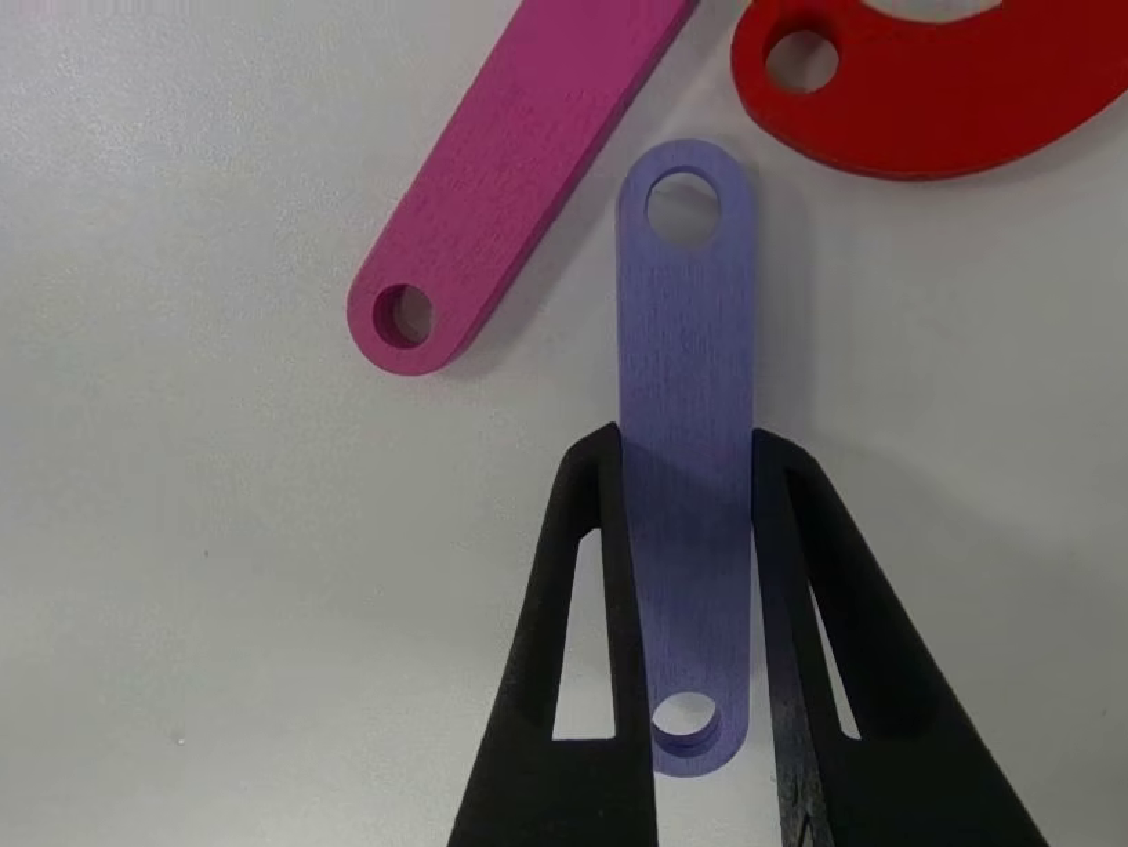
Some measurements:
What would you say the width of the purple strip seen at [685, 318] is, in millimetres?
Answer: 17 mm
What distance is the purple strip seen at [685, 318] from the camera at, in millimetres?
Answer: 113 mm
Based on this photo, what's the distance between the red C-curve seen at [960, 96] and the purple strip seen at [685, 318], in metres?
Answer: 0.044 m
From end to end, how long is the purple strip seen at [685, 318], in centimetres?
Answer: 8.8 cm
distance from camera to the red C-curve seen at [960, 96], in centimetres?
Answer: 11.2 cm
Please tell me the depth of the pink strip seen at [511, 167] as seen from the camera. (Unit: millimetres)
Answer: 119 mm
